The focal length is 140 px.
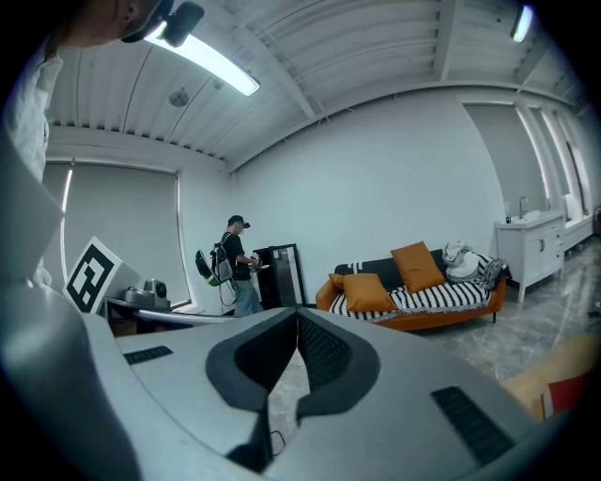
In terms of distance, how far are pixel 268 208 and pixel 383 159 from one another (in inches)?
72.27

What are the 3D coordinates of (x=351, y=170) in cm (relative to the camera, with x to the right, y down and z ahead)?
(65.6, -87.0, 164.5)

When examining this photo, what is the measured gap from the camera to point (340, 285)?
1.391m

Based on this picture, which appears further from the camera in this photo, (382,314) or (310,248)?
(310,248)

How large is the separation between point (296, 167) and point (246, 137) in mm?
1062

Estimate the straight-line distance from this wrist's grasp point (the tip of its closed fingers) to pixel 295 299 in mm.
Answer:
2092

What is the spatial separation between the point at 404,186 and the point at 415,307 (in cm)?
127.9

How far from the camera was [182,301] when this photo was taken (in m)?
1.760

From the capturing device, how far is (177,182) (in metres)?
1.847

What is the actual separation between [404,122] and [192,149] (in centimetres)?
327.8

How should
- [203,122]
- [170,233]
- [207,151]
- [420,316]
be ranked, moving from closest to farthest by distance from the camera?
1. [420,316]
2. [203,122]
3. [170,233]
4. [207,151]

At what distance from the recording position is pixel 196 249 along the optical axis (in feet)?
6.380

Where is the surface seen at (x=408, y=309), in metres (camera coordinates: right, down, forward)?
(0.839, 0.545, 0.869)

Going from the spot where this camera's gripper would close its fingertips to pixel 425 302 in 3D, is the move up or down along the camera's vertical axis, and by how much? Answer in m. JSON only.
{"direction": "down", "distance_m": 0.452}

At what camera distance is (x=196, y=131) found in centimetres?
154.9

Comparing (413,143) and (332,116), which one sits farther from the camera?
(332,116)

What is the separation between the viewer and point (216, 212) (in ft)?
7.638

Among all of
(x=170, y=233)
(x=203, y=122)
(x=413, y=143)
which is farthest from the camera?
(x=170, y=233)

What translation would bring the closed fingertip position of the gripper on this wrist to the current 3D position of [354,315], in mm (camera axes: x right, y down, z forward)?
(462, 586, 954)

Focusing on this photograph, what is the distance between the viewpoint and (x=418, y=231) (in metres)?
1.322

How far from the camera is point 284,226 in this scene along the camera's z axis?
2185mm

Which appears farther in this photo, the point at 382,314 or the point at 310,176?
the point at 310,176

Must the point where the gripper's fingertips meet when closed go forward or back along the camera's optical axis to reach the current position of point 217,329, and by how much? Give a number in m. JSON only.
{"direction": "back", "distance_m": 0.049}

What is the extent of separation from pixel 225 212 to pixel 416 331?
3.170m

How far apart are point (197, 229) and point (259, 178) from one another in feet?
4.481

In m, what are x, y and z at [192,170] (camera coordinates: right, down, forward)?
(-1.837, -1.164, 1.934)

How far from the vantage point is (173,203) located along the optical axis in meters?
1.812
